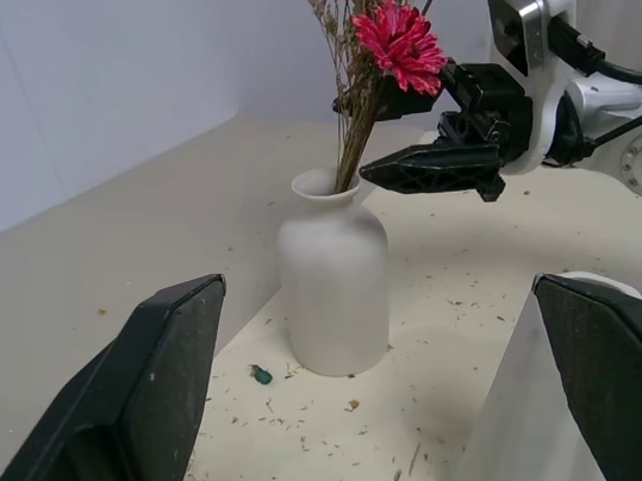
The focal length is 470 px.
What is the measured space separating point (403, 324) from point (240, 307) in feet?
0.48

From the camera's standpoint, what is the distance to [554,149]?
286 mm

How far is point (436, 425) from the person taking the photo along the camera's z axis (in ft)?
0.97

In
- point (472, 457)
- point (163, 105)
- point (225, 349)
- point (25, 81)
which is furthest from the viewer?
point (163, 105)

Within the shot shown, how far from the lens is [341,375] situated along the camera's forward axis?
0.34 meters

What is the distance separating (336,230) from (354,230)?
12 millimetres

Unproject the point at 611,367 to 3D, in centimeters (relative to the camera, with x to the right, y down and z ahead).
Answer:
(4.7, 2.1, 7.3)

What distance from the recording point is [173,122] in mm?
837

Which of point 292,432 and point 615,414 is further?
point 292,432

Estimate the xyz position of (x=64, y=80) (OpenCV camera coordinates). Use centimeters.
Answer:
(-35.0, -22.0, 64.9)

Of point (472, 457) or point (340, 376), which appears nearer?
point (472, 457)

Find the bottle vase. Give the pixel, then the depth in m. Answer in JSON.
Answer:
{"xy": [334, 270], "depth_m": 0.295}

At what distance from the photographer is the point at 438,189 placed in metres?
0.26

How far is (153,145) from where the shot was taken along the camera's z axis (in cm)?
80.9

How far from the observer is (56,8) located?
622mm

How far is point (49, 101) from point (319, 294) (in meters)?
0.54

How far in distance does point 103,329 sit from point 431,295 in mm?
294

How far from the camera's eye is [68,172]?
0.68 meters
